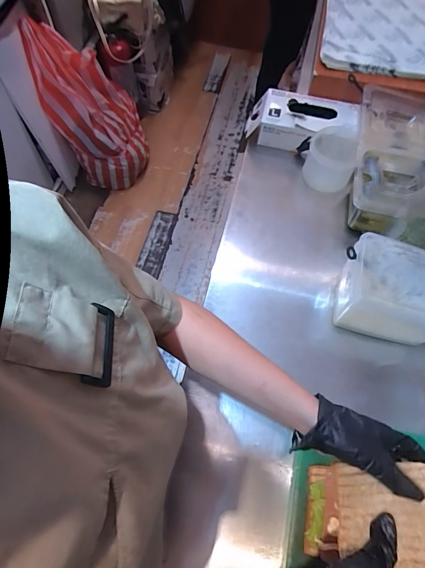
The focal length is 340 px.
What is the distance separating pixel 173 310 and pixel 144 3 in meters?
1.70

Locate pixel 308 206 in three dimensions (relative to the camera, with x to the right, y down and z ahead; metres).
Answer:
(0.209, -0.169, 0.744)

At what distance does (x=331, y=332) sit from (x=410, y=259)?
0.25 m

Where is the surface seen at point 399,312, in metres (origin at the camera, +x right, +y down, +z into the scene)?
(0.267, 0.041, 0.490)

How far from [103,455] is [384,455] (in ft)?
0.88

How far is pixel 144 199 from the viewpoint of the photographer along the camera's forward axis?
171.8 centimetres

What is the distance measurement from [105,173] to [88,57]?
470mm

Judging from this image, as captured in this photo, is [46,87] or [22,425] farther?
[46,87]

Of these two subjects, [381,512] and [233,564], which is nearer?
[381,512]

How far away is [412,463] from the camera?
0.35 m

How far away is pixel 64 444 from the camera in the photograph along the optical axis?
0.664ft

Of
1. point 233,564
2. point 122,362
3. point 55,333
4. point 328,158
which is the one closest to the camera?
point 55,333

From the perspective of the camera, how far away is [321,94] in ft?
2.44

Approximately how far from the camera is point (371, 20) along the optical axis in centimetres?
78.2

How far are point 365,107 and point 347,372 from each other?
54.8 centimetres

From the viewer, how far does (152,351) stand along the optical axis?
31.8cm

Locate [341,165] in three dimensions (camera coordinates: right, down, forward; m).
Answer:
(0.246, -0.226, 0.654)

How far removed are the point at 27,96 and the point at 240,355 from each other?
1.49 meters

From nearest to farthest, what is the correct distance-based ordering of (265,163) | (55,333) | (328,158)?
(55,333) → (328,158) → (265,163)

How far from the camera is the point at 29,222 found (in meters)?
0.23

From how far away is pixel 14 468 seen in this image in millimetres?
178

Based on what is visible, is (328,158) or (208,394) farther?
(328,158)

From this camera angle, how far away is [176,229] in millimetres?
1653
